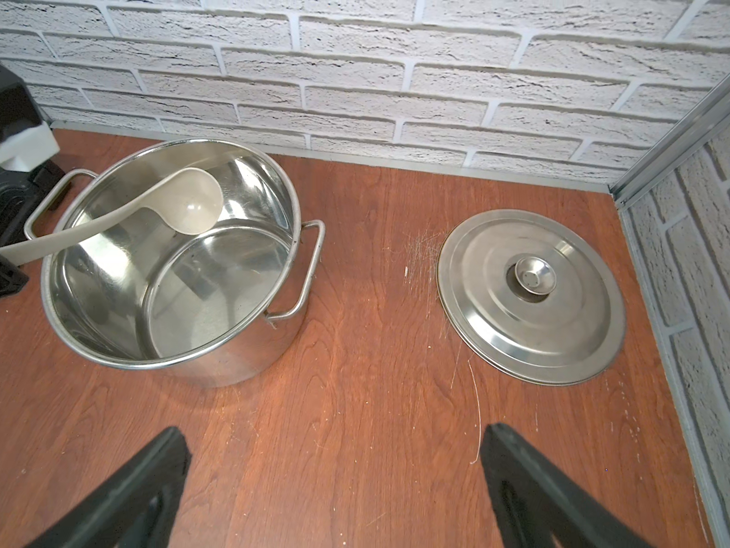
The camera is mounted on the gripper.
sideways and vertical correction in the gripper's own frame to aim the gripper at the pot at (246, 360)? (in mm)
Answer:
102 millimeters to the left and 144 millimeters down
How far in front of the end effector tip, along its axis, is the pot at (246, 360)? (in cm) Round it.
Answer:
19 centimeters
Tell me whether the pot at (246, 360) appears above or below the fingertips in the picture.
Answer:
above
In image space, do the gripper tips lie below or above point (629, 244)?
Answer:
below
